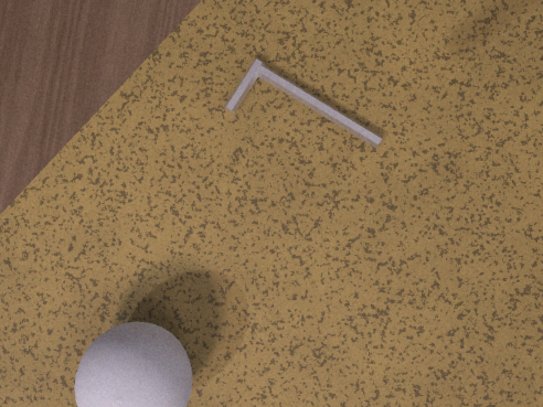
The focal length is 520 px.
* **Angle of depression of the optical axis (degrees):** 90°
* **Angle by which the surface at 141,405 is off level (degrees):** 22°
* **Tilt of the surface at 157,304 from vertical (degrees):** 90°
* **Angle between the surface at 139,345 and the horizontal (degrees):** 54°
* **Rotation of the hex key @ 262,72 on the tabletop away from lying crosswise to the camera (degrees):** 32°
